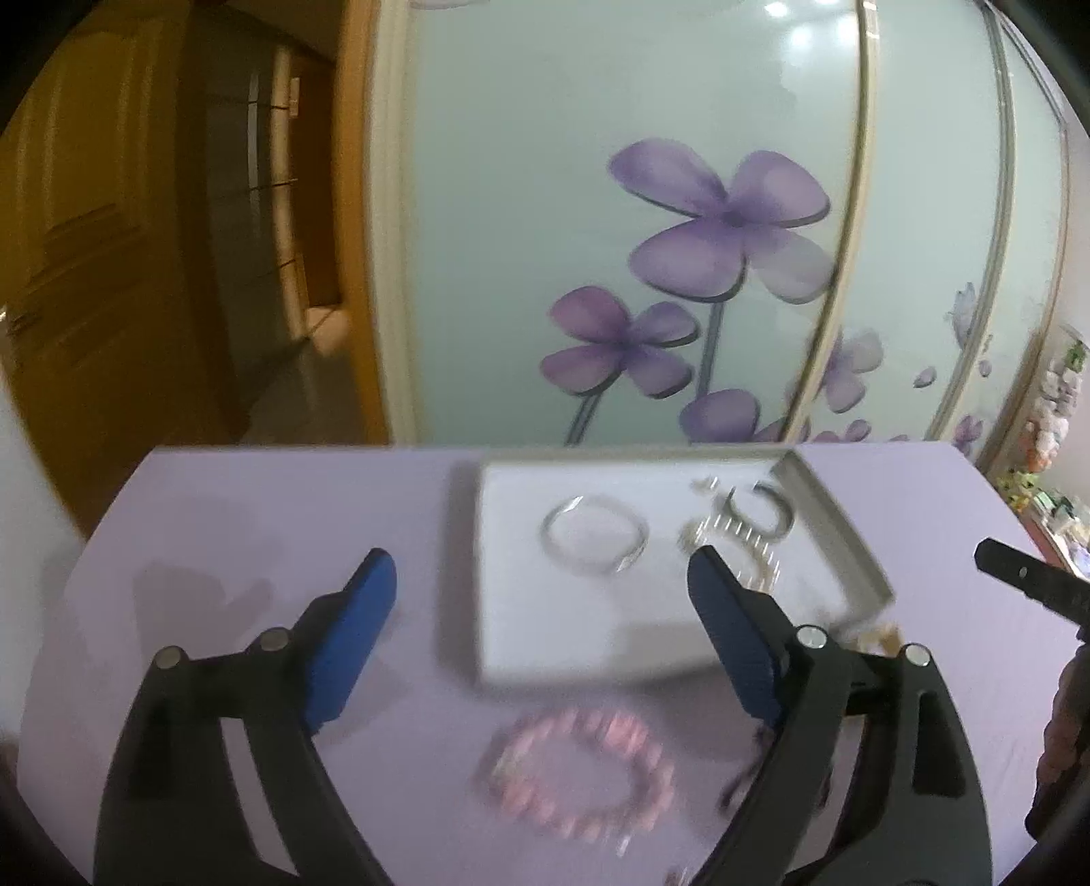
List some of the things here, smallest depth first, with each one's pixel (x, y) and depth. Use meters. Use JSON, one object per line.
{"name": "pink bead bracelet", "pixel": [518, 795], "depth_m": 0.147}
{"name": "white tray", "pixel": [541, 621], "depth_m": 0.240}
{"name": "silver bangle", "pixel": [695, 534], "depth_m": 0.300}
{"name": "silver bangle", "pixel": [640, 527], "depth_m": 0.306}
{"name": "silver bangle", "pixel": [786, 521], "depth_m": 0.316}
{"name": "floral glass sliding door", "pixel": [628, 216], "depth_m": 0.557}
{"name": "brown wooden door", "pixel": [310, 129], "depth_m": 1.953}

